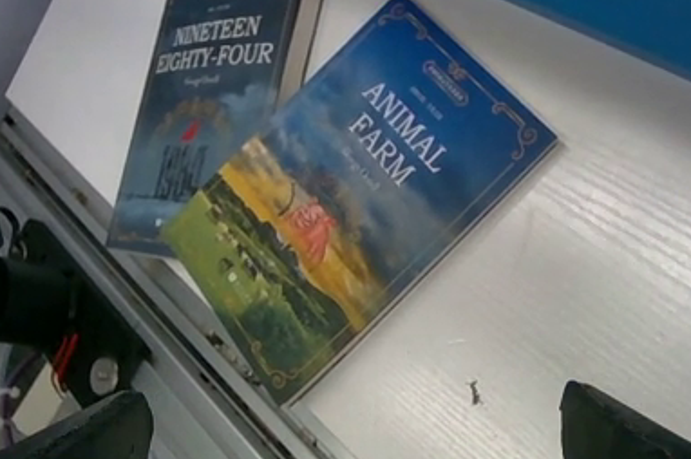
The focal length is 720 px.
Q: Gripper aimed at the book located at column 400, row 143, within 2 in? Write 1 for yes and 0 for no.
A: 0
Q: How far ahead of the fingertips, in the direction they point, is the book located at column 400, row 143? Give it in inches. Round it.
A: 9 in
